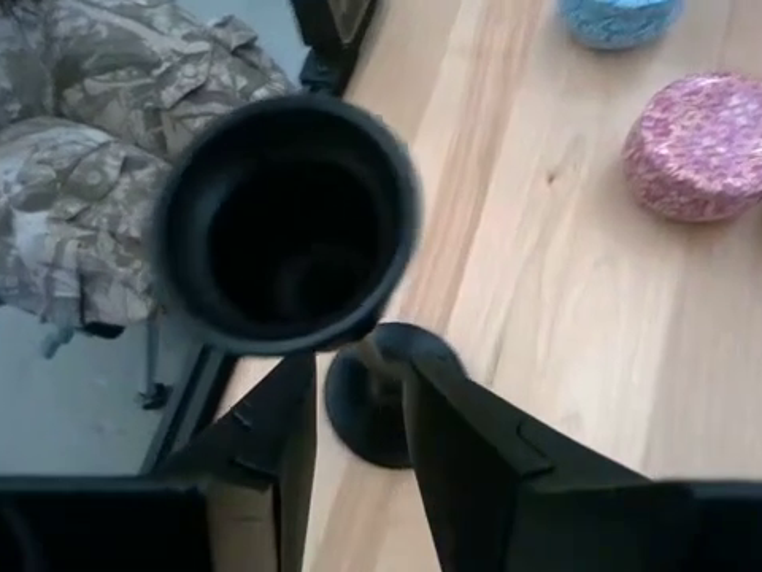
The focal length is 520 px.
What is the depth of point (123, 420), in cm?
109.4
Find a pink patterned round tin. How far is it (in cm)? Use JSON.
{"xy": [716, 150], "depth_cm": 21.6}
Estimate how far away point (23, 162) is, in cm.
50.5
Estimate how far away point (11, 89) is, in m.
0.504
